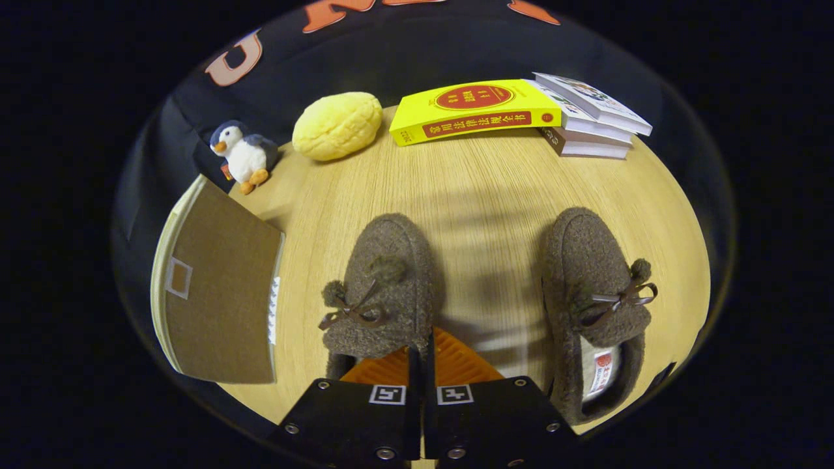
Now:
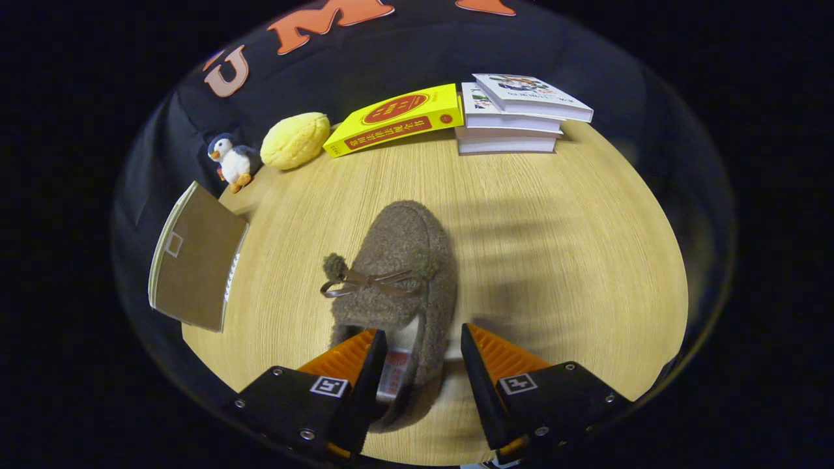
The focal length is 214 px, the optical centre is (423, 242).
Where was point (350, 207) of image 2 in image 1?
[466, 208]
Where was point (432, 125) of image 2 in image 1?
[532, 121]
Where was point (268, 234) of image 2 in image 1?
[329, 246]
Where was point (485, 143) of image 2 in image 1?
[580, 146]
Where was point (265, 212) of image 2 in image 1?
[310, 216]
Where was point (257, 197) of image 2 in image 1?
[287, 197]
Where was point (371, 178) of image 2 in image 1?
[476, 174]
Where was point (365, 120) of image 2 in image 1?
[440, 105]
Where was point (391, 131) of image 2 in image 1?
[487, 121]
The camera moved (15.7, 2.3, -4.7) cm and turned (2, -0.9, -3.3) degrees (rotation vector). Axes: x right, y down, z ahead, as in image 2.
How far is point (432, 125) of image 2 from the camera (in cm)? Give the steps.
Same point in image 1: (532, 121)
Lens distortion: too large to triangulate
Estimated depth ~ 28.4 cm
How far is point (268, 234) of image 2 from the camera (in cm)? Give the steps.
Same point in image 1: (329, 246)
Lens distortion: too large to triangulate
Estimated depth ~ 30.8 cm
